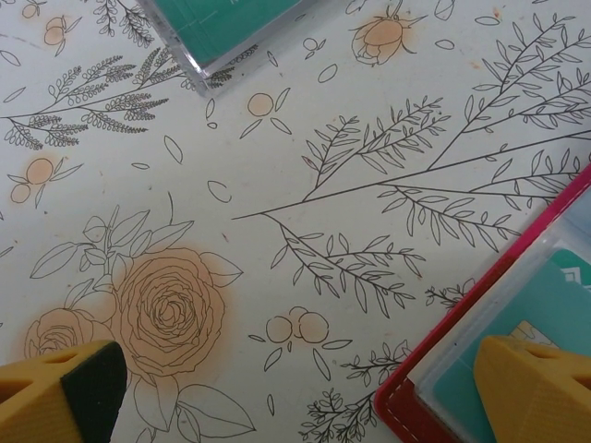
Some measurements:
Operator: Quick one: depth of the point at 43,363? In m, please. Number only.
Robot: 0.078
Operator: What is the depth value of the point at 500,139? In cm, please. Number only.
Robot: 11.2
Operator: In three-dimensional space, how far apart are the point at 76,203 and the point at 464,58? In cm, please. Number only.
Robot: 14.6
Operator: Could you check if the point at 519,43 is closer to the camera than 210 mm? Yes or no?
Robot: yes
